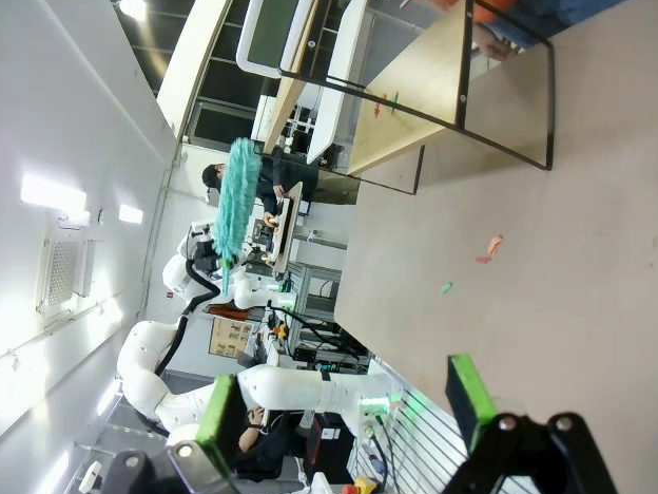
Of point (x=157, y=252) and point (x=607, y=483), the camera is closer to point (x=607, y=483).
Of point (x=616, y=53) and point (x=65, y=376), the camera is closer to point (x=616, y=53).
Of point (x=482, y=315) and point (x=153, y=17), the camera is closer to point (x=482, y=315).
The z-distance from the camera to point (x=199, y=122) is 16.0 feet.
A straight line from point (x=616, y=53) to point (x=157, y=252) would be 18.5 feet long.
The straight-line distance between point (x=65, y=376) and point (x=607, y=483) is 12.4 feet.
